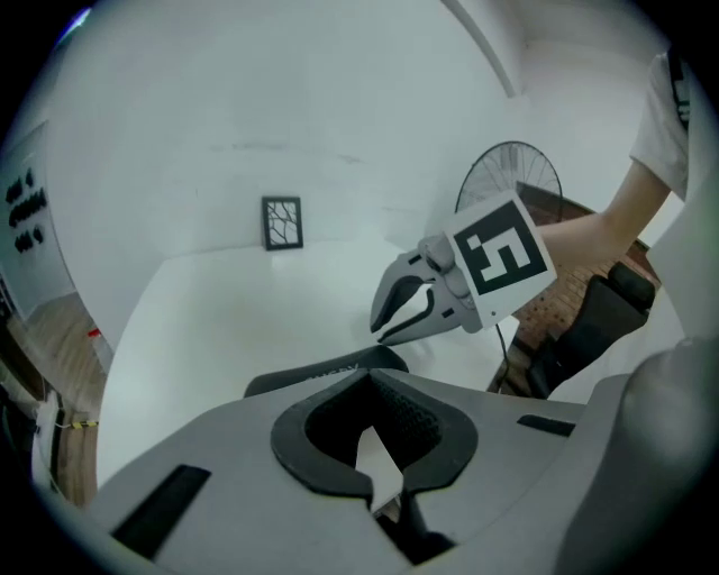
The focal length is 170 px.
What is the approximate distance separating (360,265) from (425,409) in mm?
419

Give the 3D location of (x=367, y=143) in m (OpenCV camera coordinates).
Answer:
(0.012, -0.484, 0.477)

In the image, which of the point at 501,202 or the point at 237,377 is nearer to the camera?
the point at 501,202

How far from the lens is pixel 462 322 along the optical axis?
0.481ft

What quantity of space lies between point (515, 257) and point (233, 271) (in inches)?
18.18

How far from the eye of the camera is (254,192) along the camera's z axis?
375 mm

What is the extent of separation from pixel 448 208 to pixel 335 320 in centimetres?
98.6

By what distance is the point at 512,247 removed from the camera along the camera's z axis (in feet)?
0.292

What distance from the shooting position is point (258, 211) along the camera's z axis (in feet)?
1.331

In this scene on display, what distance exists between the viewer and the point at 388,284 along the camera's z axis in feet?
0.646

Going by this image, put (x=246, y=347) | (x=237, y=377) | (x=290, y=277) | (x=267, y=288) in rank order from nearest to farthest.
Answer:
(x=237, y=377), (x=246, y=347), (x=267, y=288), (x=290, y=277)

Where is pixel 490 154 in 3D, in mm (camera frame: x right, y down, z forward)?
(566, -591, 542)

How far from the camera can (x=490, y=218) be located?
9.7 cm

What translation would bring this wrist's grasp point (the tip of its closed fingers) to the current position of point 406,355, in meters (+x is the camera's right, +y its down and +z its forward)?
(0.054, 0.050, 0.127)

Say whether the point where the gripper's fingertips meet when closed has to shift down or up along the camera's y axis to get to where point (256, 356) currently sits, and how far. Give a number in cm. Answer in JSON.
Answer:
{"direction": "down", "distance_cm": 4.0}

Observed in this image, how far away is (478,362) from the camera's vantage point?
0.237 metres

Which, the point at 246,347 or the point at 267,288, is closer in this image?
the point at 246,347

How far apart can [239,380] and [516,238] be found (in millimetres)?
293

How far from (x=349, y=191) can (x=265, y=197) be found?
10.82 inches

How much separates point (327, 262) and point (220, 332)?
0.984ft

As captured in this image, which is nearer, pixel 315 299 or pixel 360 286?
pixel 315 299

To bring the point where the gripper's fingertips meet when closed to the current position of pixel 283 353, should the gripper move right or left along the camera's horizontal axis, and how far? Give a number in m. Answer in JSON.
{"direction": "left", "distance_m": 0.116}

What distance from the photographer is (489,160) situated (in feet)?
1.848

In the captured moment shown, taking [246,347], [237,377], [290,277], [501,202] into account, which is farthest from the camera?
[290,277]

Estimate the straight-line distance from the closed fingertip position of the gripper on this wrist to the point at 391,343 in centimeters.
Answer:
9.2

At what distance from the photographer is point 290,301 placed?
0.292 metres

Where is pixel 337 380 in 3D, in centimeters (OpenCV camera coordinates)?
(-1.6, 5.6, 9.2)
